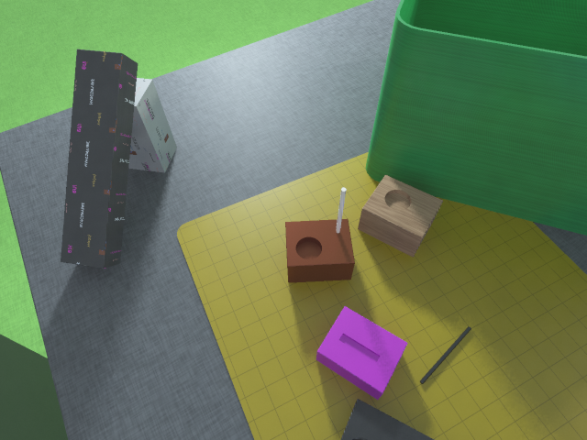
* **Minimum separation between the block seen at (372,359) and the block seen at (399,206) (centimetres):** 9 cm
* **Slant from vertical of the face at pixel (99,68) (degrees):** 51 deg
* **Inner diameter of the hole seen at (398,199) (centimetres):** 3 cm
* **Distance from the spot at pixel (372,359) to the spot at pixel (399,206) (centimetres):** 16 cm
